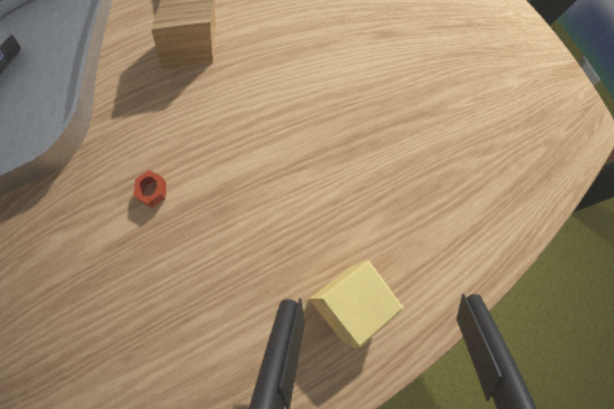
Question: How far from the tips of my gripper is the nut at (x=144, y=183), in cm? Just the number.
Answer: 13.4

Question: Quick one: lateral offset from the jaws to the cube at (x=357, y=304), in cm? Just the number. Positive means right.
Answer: -0.9

Question: What's the depth of the block at (x=184, y=29) in this frame, in cm? Just the number.
Answer: 13.2

Question: Check whether pixel (x=313, y=8) sits less than 40 centimeters away from the jaw tips.
Answer: Yep

Question: In the wrist-mounted camera's picture, how far above or below the tool's aim does the block at (x=184, y=29) appear, in cm? Just the number. Count down as positive.
Answer: -12.0

